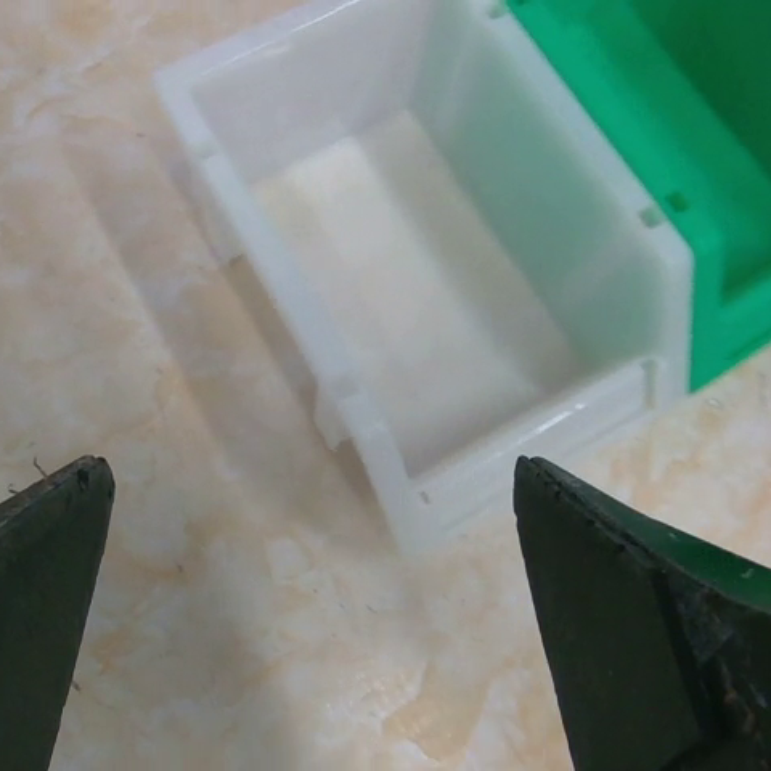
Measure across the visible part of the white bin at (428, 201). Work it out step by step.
Physical size ~ 11.9 cm
Edges: (285, 320), (604, 141)
Apparent size = sqrt((604 - 285)**2 + (320 - 141)**2) = 366 px
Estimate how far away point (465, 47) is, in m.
0.250
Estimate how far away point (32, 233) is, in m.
0.299
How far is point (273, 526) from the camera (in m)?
0.269
